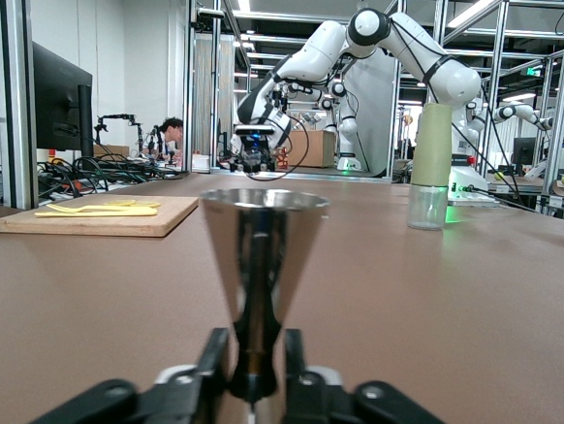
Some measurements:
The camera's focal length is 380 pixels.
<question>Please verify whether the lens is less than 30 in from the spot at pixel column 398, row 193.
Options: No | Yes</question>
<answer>No</answer>
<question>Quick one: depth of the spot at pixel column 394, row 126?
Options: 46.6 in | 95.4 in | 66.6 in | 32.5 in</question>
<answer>95.4 in</answer>
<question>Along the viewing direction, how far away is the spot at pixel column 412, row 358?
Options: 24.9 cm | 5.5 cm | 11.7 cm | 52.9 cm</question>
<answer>24.9 cm</answer>
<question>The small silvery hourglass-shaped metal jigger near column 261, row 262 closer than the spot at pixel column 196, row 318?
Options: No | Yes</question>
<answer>Yes</answer>
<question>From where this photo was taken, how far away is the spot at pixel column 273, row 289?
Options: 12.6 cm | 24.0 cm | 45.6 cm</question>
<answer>12.6 cm</answer>
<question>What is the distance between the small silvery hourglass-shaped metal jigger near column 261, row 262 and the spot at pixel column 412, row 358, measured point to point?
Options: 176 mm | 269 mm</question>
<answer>176 mm</answer>
